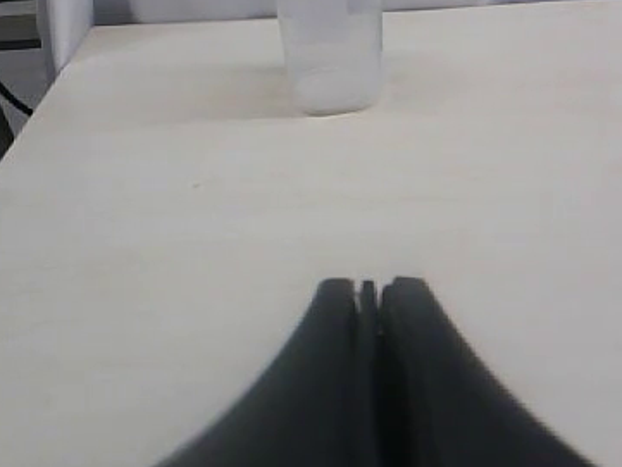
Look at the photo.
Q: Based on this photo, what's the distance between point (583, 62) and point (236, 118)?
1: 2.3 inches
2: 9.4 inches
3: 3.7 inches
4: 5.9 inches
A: 2
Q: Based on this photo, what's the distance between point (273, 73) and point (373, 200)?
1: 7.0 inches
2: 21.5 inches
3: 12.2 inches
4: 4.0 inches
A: 1
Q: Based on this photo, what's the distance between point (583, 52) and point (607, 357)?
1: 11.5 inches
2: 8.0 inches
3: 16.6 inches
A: 1
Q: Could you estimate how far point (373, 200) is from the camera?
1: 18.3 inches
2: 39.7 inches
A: 1
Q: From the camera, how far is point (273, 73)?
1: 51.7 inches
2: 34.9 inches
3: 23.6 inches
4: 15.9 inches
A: 3
